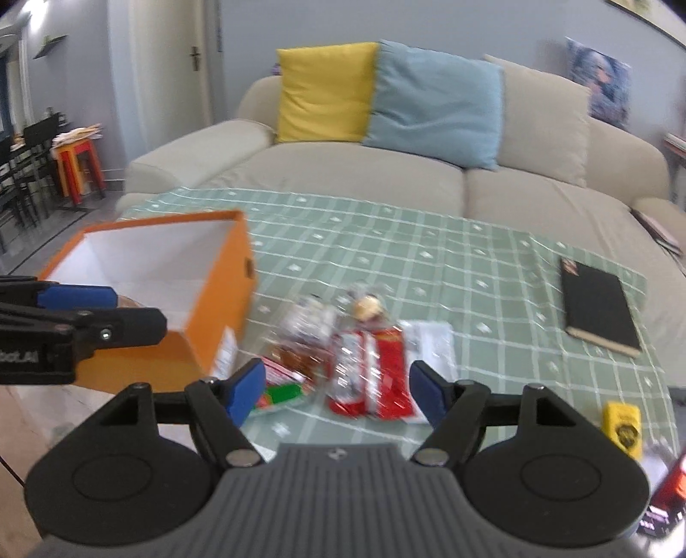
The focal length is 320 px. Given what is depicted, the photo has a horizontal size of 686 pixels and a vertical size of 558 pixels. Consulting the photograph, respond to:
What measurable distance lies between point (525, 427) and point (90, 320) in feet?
0.514

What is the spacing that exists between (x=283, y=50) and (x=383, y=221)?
905 mm

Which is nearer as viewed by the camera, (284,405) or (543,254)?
(284,405)

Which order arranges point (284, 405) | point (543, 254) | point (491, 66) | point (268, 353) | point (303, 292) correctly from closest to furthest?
point (284, 405), point (268, 353), point (303, 292), point (543, 254), point (491, 66)

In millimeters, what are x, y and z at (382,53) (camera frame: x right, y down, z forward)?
(148, -790, 860)

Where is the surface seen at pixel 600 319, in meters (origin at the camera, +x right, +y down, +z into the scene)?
(0.394, 0.045, 0.365)

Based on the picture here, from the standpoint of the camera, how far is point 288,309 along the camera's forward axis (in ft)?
1.369

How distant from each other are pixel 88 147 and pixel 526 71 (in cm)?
270.0

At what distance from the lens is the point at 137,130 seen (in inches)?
72.55

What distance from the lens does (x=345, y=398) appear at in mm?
297

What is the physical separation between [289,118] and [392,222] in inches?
29.47

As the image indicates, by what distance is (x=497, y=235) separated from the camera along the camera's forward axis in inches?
22.47

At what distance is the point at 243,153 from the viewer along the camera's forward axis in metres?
1.020

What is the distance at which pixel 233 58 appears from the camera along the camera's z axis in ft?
4.208

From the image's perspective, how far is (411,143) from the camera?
0.907 m

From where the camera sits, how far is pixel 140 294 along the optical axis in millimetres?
433

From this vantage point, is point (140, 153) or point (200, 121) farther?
point (200, 121)

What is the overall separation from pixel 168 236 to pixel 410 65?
908 millimetres

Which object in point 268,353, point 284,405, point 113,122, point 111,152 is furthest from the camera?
point 111,152

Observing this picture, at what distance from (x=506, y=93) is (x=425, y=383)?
1102mm

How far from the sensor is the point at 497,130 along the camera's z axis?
0.825m

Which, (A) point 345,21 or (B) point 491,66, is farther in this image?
(A) point 345,21

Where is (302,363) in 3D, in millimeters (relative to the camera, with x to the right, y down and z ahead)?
(-38, 78, 333)
